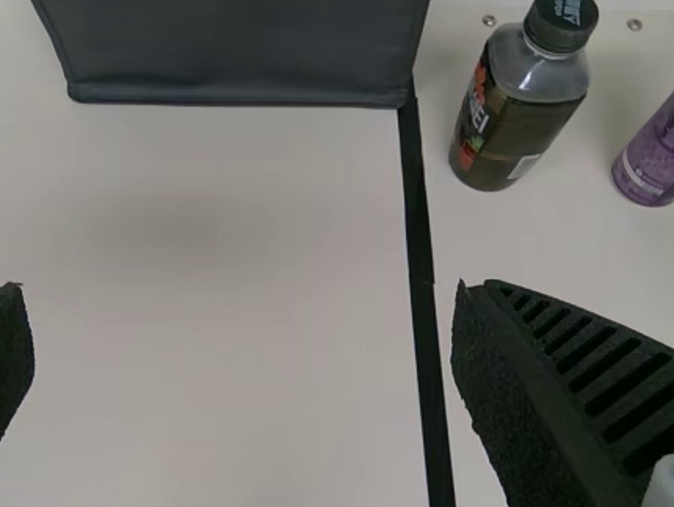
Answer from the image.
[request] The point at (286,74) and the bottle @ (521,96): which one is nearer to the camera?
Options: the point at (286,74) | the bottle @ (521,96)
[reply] the bottle @ (521,96)
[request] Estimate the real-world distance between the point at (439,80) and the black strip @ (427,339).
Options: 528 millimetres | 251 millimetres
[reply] 251 millimetres
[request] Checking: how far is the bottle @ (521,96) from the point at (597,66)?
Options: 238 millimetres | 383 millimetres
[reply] 238 millimetres
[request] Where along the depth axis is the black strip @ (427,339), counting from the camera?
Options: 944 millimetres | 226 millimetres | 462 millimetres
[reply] 462 millimetres
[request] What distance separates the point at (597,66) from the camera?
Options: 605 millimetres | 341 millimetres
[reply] 605 millimetres
